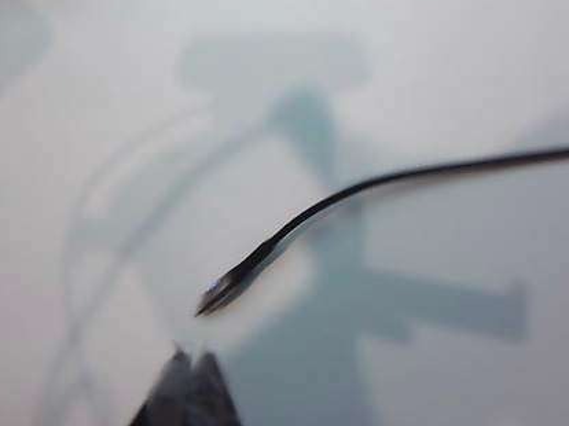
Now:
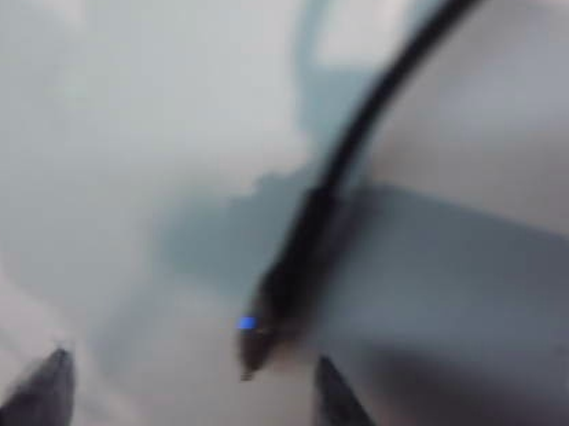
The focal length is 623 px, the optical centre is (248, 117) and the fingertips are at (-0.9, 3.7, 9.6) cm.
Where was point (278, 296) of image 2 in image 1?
[235, 276]
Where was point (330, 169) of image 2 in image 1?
[280, 231]
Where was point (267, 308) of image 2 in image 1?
[226, 281]
